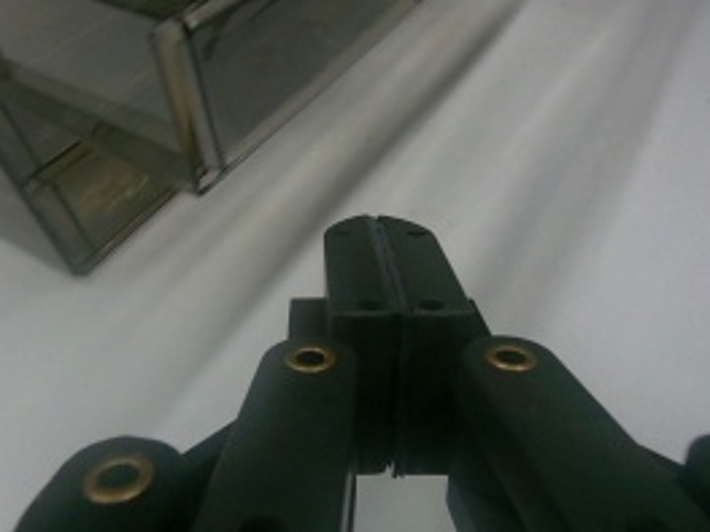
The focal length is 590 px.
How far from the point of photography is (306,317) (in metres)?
0.09

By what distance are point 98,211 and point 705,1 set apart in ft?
0.92

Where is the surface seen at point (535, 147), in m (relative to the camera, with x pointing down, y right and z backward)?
(-0.042, 0.064, -0.212)

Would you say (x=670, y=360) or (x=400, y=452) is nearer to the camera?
(x=400, y=452)

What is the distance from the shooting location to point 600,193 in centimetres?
19.3

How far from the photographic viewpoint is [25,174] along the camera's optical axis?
0.15 m

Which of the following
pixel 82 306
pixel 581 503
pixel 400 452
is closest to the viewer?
pixel 581 503

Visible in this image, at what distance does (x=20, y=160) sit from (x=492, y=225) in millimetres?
137

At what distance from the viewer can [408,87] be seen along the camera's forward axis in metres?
0.24

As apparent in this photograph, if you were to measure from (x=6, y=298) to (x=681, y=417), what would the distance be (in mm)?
194

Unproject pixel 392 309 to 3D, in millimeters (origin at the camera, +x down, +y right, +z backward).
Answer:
(6, 5, -83)

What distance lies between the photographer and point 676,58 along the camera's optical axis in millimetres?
245

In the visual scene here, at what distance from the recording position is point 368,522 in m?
0.13

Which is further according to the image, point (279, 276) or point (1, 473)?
point (279, 276)

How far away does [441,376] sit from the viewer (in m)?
0.08

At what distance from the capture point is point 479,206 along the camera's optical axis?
19.4 centimetres

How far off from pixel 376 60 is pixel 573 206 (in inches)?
4.66

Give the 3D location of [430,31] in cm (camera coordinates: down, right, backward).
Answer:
(-10.9, 3.5, -27.5)

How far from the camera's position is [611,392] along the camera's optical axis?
0.14 m

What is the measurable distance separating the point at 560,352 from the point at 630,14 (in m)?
0.19

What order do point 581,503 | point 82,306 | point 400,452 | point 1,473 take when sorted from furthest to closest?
point 82,306 > point 1,473 > point 400,452 > point 581,503

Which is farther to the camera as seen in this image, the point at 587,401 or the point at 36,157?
the point at 36,157

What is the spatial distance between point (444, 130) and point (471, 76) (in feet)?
0.13
